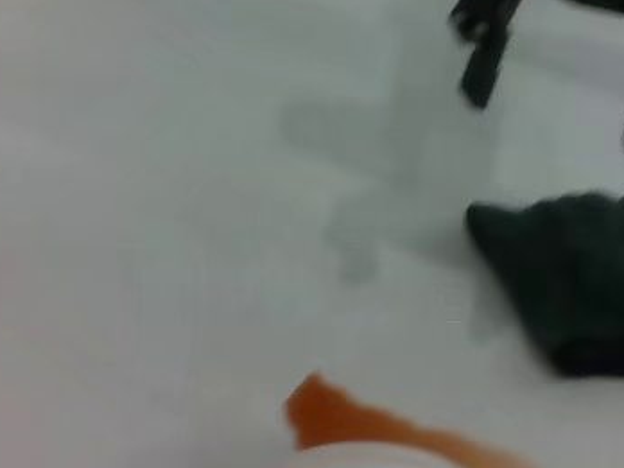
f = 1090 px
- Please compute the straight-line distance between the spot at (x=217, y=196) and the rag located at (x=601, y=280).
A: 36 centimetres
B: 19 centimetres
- B: 19 centimetres
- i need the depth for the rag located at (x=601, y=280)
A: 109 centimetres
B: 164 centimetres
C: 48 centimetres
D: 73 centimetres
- C: 48 centimetres
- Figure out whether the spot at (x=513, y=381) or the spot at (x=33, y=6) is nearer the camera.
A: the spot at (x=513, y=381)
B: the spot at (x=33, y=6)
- A: the spot at (x=513, y=381)
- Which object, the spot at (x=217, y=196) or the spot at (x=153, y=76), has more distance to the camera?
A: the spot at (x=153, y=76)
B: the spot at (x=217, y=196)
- A: the spot at (x=153, y=76)
